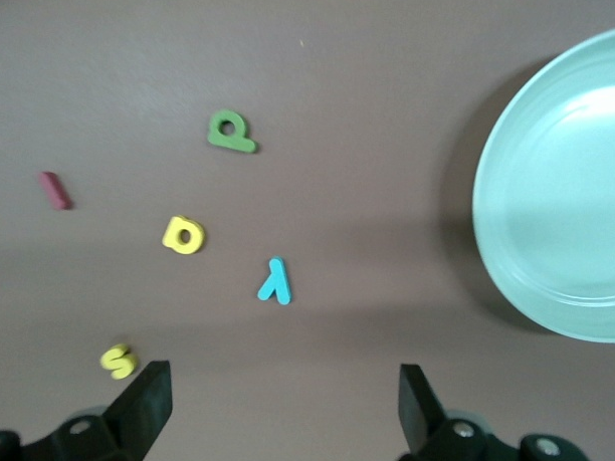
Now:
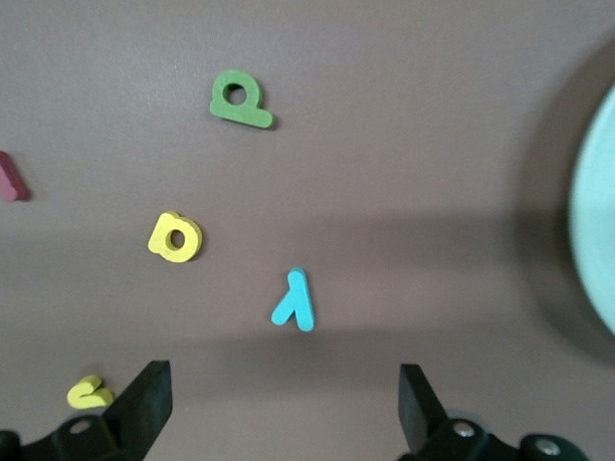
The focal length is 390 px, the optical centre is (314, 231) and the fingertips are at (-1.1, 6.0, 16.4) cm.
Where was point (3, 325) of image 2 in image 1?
[51, 306]
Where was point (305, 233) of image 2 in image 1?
[282, 230]
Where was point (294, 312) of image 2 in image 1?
[275, 290]
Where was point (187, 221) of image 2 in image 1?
[192, 222]
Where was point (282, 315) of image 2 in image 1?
[266, 293]
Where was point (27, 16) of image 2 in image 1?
[70, 72]
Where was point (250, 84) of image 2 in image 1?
[238, 120]
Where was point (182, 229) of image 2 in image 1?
[189, 228]
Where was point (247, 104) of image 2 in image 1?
[236, 135]
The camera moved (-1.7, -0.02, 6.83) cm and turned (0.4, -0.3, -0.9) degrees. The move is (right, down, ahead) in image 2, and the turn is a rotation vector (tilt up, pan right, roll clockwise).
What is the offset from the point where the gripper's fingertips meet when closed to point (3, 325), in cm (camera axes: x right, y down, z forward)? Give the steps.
Same point in image 1: (51, 306)
Lens distortion: small
Corrected for the turn = (51, 306) rotated by (-0.4, 0.3, 0.9) degrees = (52, 304)
Shift in x = 52 − 3 = 49 px
Pixels from centre = 52 − 314 = -262 px
Depth = (focal length × move right − pixels from centre × move ahead) ÷ shift = (390 × (-1.7) − (-262) × 6.83) ÷ 49 = (-663 − (-1789.46)) ÷ 49 = 1126.46 ÷ 49 = 23.0 cm
Right of the camera ≈ -18.5 cm
Down from the camera ≈ 5.7 cm
From the fingertips = (right, down, depth) − fingertips = (-18.5, 5.7, 23.0) − (-1.1, 6.0, 16.4) = (-17.4, -0.3, 6.6) cm
Would the fingertips close on that exact spot? no
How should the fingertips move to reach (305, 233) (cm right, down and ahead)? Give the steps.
Same point in image 1: (282, 230)
Lens distortion: small
Corrected for the turn = (282, 230) rotated by (-0.4, 0.3, 0.9) degrees = (284, 232)
Shift in x = 284 − 305 = -21 px
Pixels from centre = 284 − 314 = -30 px
Depth = (focal length × move right − pixels from centre × move ahead) ÷ shift = (390 × (-1.7) − (-30) × 6.83) ÷ (-21) = (-663 − (-204.9)) ÷ (-21) = -458.1 ÷ (-21) = 21.8 cm
Right of the camera = (x − centre x) × depth ÷ focal length = (305 − 314) × 21.8 ÷ 390 = -0.5 cm
Down from the camera = (y − centre y) × depth ÷ focal length = (233 − 231) × 21.8 ÷ 390 = 0.1 cm
From the fingertips = (right, down, depth) − fingertips = (-0.5, 0.1, 21.8) − (-1.1, 6.0, 16.4) = (0.6, -5.9, 5.4) cm
Would the fingertips close on that exact spot? no
